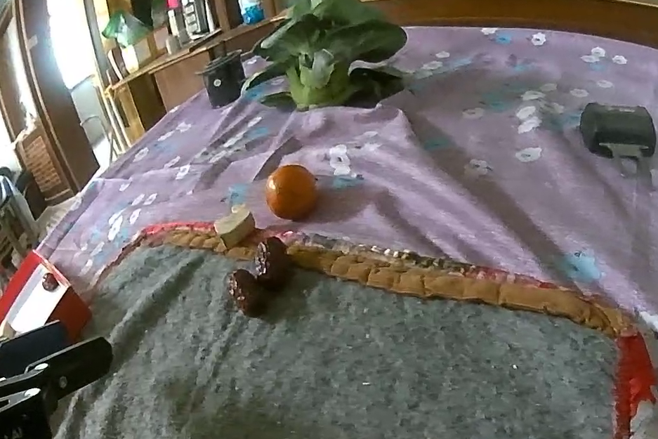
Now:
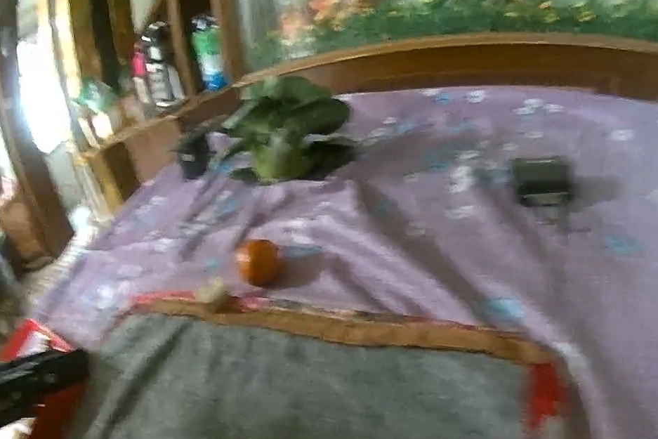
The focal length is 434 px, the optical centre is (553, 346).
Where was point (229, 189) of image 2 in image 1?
[261, 115]
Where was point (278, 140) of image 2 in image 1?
[321, 62]
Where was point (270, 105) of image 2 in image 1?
[315, 25]
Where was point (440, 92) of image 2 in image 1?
[498, 32]
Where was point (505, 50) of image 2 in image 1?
[561, 1]
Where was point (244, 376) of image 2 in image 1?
[266, 322]
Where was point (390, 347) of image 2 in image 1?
[449, 300]
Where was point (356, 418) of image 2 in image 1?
[403, 385]
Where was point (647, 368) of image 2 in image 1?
out of view
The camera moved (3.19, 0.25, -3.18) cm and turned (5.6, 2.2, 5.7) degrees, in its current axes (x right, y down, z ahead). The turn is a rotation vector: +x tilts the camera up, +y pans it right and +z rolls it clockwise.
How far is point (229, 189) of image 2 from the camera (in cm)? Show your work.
Same point in image 1: (261, 115)
Lens distortion: too large to triangulate
Depth by eye ≈ 37.2 cm
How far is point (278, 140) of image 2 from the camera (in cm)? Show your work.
Same point in image 1: (321, 62)
Lens distortion: too large to triangulate
Depth by eye ≈ 30.1 cm
